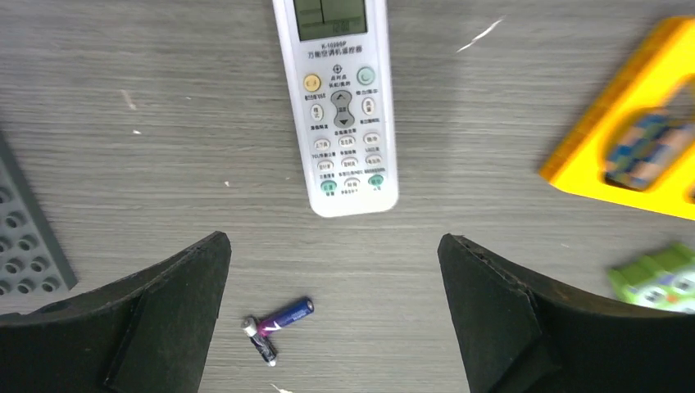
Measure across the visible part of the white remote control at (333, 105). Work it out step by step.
Actual span ≈ 4.8 cm
Edges: (292, 109), (392, 100)
Span in the image = sqrt((392 - 292)^2 + (109 - 100)^2) = 100 px
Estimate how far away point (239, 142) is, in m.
0.199
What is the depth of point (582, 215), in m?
0.221
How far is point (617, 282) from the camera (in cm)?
23.2
